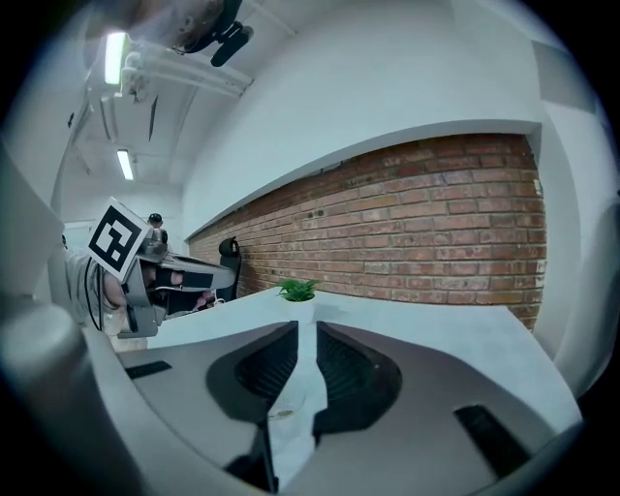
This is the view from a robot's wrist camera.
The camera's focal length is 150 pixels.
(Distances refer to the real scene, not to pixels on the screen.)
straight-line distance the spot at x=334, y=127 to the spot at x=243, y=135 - 94.5 centimeters
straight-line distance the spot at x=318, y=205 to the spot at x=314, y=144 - 31.4 centimeters
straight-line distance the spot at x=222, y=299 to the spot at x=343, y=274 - 100.8 centimeters
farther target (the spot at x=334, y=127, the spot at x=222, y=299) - the spot at x=222, y=299
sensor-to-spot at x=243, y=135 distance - 102.0 centimeters
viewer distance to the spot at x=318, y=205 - 78.9 centimeters
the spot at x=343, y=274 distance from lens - 72.5 centimeters
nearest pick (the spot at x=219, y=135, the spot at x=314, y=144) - the spot at x=314, y=144
